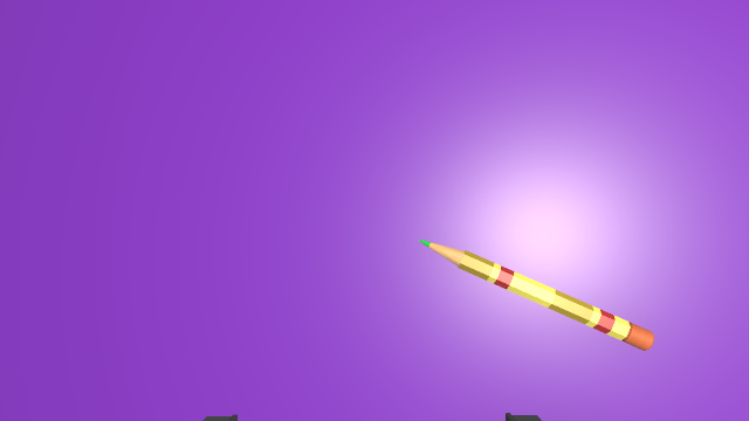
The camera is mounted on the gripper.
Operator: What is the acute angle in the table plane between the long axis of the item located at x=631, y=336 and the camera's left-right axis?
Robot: ~24 deg
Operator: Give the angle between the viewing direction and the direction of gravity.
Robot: ~10 deg
